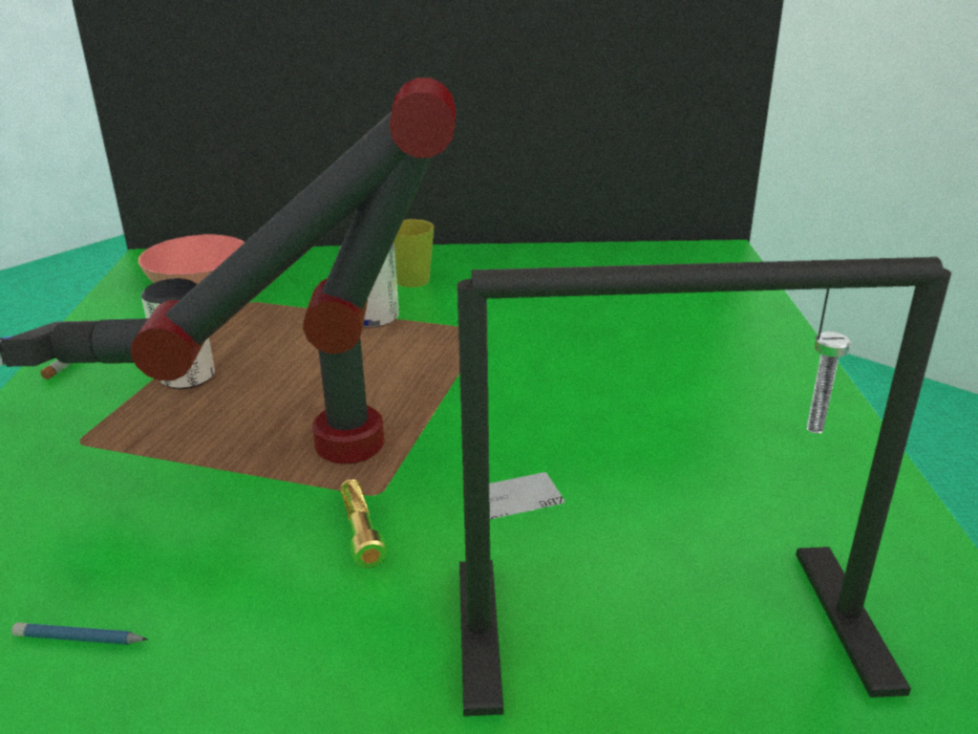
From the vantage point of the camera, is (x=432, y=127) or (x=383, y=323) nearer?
(x=432, y=127)

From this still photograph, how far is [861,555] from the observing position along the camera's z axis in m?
0.693

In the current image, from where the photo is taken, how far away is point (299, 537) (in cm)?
83.7

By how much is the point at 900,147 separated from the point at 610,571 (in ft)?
7.667

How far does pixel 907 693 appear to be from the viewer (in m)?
0.666

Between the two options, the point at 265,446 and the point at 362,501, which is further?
the point at 265,446

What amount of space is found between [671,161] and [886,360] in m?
1.827

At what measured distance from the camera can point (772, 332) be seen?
3.935 feet

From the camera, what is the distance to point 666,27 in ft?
4.433

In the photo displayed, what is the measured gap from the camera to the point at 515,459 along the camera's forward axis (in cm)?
94.6

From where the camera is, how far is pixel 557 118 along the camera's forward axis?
1.416 m

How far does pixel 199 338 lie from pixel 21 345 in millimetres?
167

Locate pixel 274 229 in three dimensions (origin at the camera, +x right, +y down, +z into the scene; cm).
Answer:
(-19.7, -12.6, 81.1)

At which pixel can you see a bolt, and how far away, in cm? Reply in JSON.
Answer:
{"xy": [825, 376], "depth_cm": 61.5}

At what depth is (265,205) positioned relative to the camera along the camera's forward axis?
147.9 cm

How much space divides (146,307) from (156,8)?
563 mm

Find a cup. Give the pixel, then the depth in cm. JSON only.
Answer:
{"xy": [414, 252], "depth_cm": 130.7}

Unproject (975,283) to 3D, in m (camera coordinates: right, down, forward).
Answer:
(1.464, -0.251, 2.659)

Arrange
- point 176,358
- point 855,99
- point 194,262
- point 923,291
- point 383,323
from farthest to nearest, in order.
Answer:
point 855,99
point 194,262
point 383,323
point 176,358
point 923,291
